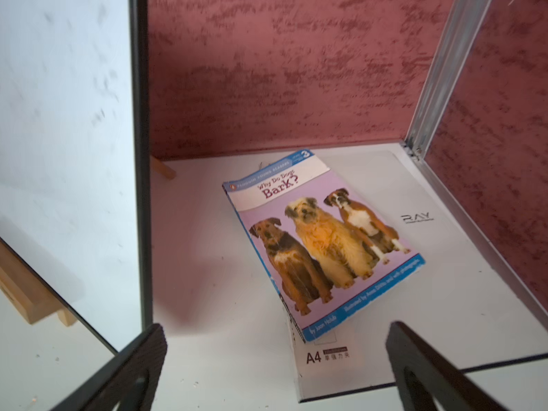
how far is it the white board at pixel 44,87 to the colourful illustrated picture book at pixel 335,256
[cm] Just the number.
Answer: 28
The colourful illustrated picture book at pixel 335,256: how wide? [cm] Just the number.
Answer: 15
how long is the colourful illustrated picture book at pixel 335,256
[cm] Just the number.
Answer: 23
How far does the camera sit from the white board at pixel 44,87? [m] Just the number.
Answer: 0.15
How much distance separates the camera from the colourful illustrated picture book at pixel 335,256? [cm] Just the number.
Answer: 27
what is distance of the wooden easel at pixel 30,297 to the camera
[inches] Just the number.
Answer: 9
